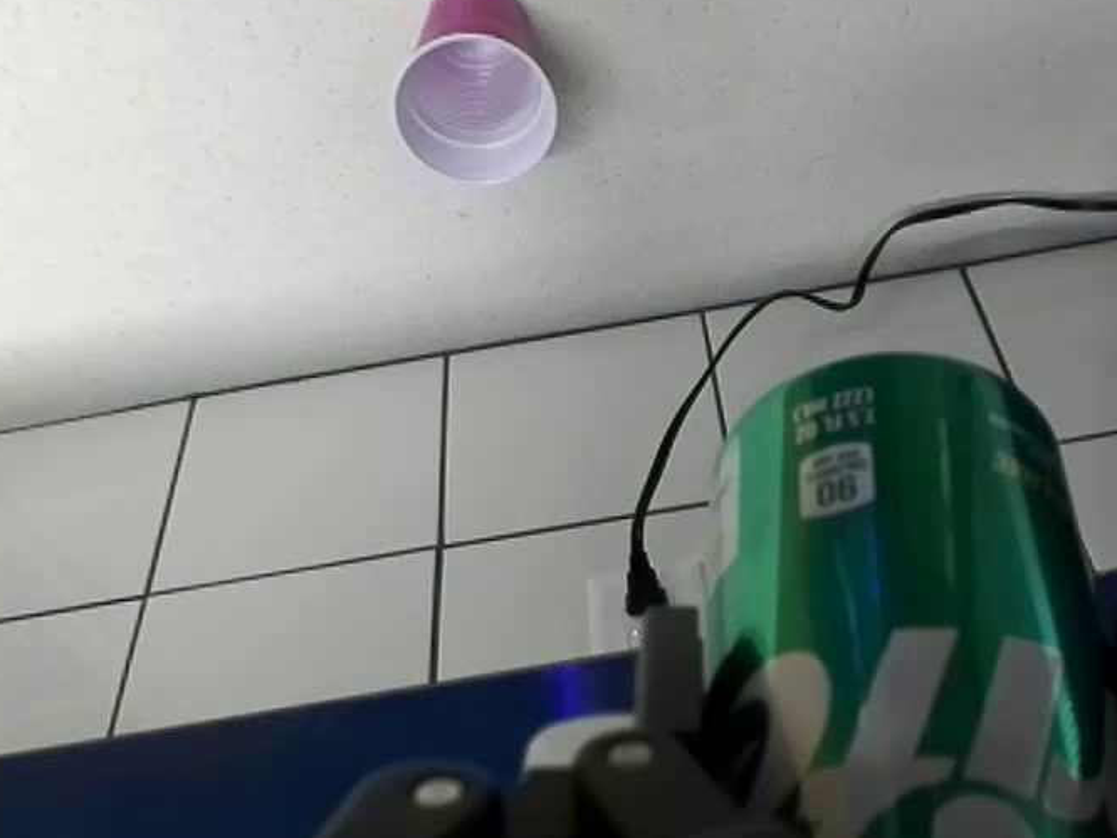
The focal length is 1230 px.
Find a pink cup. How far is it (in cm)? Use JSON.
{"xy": [477, 96], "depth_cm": 74.4}
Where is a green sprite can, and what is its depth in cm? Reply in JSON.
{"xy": [911, 714], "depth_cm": 13.5}
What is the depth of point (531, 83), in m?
0.736
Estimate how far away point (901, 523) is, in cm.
15.2
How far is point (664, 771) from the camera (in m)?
0.121
